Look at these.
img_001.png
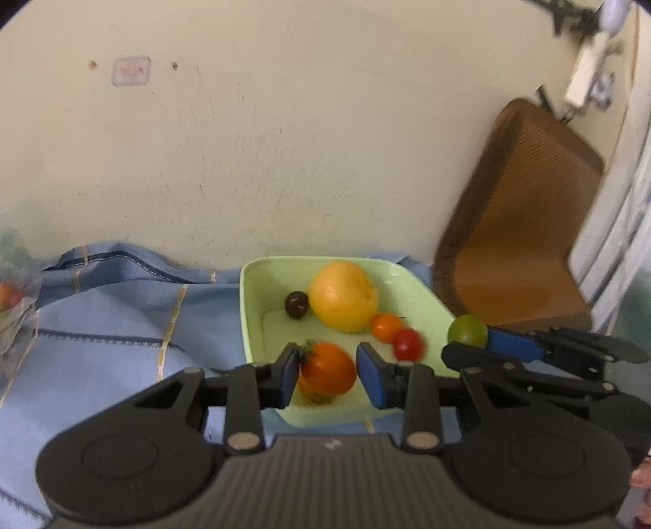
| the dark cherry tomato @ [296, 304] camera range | 27.4 centimeters |
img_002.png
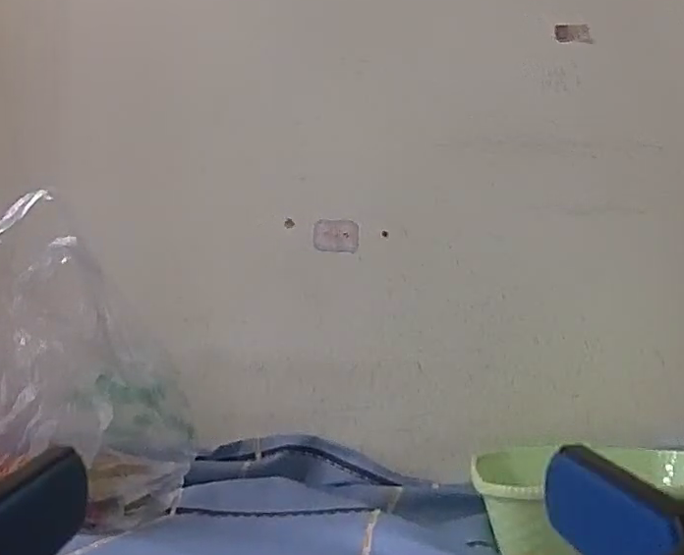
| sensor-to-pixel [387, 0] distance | 58.4 centimeters |
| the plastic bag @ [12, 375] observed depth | 45.9 centimeters |
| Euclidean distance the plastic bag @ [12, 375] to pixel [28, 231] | 10.0 centimeters |
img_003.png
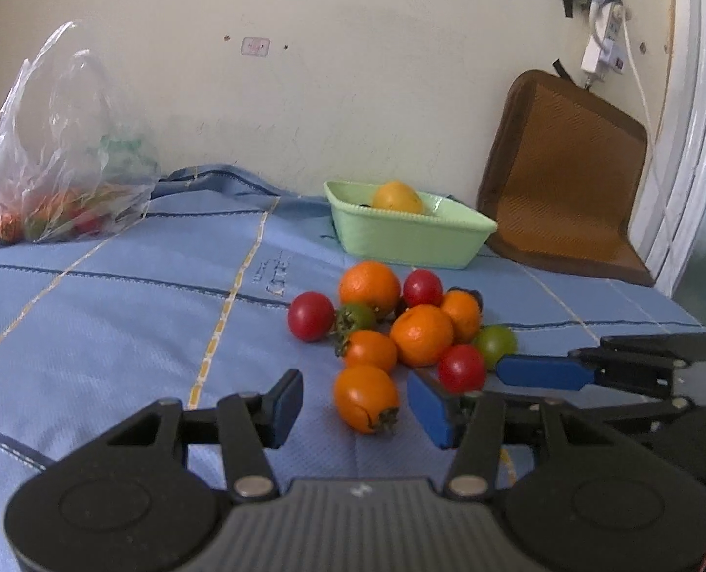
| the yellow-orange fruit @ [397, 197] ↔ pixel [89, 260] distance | 33.2 centimeters |
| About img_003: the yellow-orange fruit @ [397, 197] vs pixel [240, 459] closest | Pixel [240, 459] |
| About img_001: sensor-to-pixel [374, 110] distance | 24.2 centimeters |
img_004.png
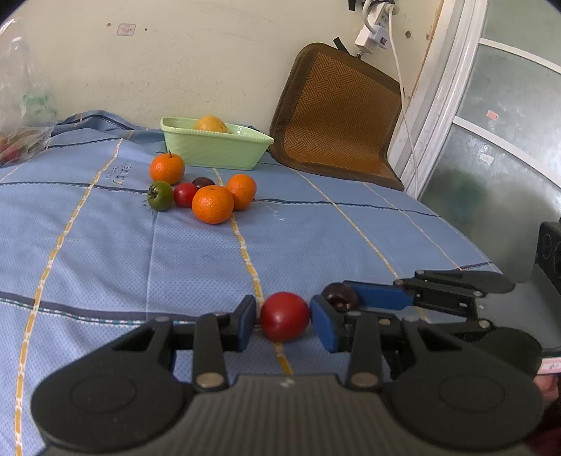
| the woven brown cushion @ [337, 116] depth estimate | 55.6 centimeters |
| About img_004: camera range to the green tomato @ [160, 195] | 21.3 centimeters |
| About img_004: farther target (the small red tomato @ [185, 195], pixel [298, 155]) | Pixel [298, 155] |
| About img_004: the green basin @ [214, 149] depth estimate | 33.4 centimeters |
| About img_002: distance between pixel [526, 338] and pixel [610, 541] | 46.1 centimeters |
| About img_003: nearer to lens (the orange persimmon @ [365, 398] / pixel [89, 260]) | The orange persimmon @ [365, 398] |
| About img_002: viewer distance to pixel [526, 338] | 56.3 centimeters |
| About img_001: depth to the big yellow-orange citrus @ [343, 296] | 25.2 centimeters |
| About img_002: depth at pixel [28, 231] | 44.7 centimeters |
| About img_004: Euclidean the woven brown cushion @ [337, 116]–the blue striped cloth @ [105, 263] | 56.6 centimeters |
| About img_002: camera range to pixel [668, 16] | 55.4 centimeters |
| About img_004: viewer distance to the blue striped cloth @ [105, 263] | 14.9 centimeters |
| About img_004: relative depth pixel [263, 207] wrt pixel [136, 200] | 6.2 centimeters |
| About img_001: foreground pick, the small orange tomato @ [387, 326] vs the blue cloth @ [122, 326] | The blue cloth |
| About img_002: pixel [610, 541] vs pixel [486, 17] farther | Pixel [486, 17] |
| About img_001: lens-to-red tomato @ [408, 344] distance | 25.1 centimeters |
